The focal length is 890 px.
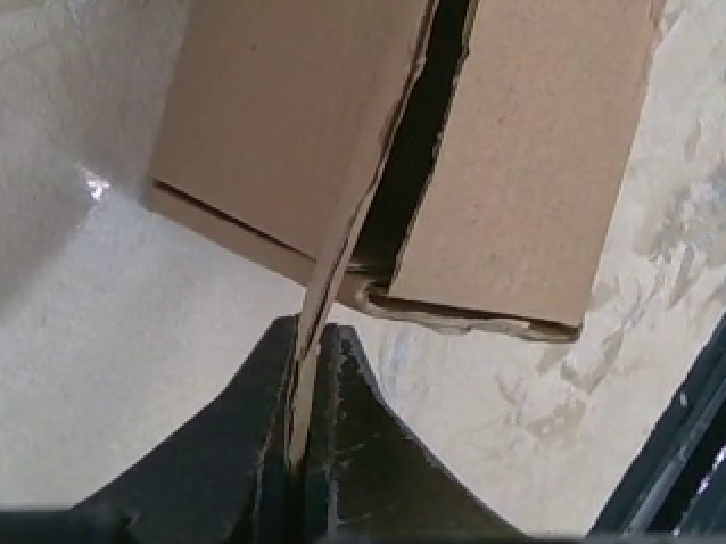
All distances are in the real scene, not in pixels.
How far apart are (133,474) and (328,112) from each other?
0.087 meters

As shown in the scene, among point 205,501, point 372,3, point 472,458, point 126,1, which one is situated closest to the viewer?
point 205,501

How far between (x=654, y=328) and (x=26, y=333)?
0.218 metres

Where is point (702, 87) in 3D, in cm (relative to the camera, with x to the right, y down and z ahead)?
(11.9, -6.5, 30.6)

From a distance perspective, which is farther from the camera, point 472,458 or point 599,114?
point 472,458

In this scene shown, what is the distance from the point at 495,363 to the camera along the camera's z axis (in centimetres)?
28.4

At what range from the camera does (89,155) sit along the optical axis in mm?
199

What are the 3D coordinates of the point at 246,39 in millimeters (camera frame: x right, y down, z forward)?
(-24, -48, 182)

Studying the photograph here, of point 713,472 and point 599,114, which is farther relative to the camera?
point 713,472

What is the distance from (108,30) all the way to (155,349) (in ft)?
0.254

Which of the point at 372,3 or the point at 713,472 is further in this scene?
the point at 713,472

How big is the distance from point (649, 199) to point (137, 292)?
181 millimetres

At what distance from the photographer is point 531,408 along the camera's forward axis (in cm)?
29.8

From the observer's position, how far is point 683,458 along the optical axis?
35.2 cm

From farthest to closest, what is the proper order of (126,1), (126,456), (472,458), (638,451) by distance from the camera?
(638,451)
(472,458)
(126,456)
(126,1)

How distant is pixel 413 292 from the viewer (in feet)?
0.451

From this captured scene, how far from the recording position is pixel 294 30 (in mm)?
168

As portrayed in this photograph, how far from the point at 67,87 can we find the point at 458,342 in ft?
0.455

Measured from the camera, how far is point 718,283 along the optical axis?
0.338 metres

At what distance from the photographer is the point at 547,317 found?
0.158m

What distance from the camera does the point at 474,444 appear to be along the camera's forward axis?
0.943 ft

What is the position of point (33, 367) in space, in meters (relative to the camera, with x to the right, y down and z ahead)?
(-0.075, 0.022, 0.205)

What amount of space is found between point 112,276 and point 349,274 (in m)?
0.092
